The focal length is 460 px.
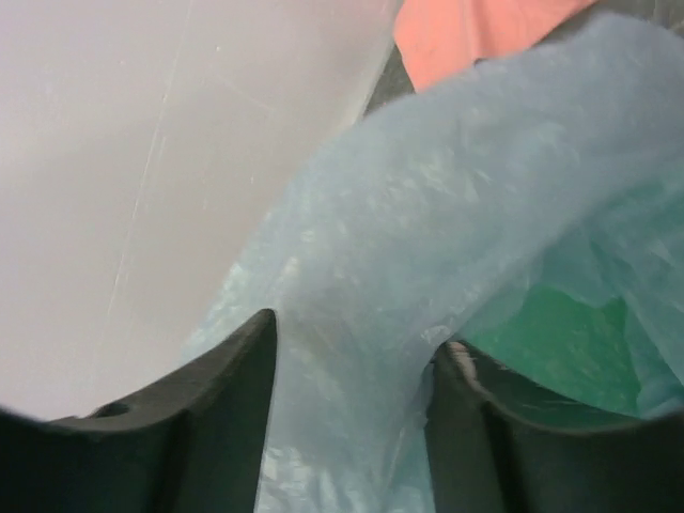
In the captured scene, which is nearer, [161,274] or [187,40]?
[187,40]

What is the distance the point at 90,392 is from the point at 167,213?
31.3 cm

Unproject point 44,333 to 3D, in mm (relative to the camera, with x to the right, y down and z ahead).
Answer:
(-383, 100, 597)

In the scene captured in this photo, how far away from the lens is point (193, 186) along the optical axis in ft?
1.920

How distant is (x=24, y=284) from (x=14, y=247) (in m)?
0.053

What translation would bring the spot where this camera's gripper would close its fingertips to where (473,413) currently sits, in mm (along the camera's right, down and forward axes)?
(21, 7, -75)

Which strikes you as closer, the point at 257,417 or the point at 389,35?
the point at 257,417

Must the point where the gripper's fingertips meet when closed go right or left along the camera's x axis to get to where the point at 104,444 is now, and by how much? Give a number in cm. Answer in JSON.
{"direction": "left", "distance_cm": 2.4}

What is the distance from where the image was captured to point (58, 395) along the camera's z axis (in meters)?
0.660

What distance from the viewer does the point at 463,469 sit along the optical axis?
0.082 meters

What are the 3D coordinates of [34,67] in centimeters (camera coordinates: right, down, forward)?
(-29.3, -18.0, 44.2)

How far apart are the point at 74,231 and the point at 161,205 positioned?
0.334 ft

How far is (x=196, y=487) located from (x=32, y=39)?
50.6 centimetres

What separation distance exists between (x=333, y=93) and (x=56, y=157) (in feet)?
1.092

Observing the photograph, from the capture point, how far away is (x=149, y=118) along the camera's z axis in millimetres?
515

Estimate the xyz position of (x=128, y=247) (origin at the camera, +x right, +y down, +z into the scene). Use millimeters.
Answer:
(-270, -12, 588)

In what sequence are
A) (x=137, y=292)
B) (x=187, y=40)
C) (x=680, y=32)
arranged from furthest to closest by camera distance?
(x=137, y=292), (x=187, y=40), (x=680, y=32)

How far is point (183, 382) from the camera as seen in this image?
0.087 m

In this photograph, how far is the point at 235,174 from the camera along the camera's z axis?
603 millimetres

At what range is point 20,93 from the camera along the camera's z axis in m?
0.447

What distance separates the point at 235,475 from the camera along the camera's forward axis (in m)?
0.090

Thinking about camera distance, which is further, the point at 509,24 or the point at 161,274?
the point at 161,274

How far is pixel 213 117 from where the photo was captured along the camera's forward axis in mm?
548

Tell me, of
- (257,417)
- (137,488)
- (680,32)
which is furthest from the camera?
(680,32)

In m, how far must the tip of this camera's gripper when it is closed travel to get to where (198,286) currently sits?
0.566

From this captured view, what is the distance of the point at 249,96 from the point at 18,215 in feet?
0.942

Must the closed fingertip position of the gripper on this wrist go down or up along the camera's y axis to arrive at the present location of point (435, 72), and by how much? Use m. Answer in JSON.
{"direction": "up", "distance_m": 0.224}
